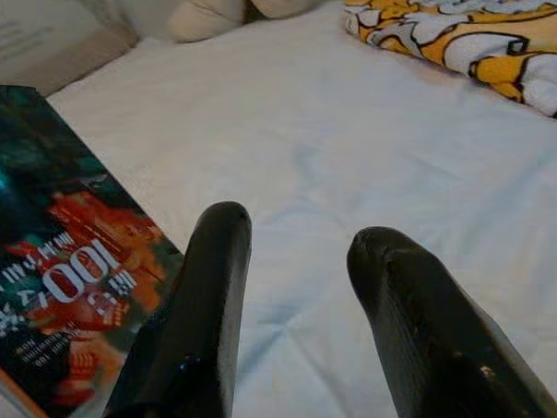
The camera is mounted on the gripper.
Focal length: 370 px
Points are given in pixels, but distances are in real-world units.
distance from pixel column 443, row 137 to pixel column 514, row 15: 23.3 cm
depth reading for pixel column 428, row 78: 49.2 cm
farther from camera (pixel column 355, row 287 vs pixel column 333, row 159): pixel column 333, row 159
sensor-to-pixel column 538, row 77 distance: 38.5 cm
pixel column 293, row 333 observed depth: 25.0 cm
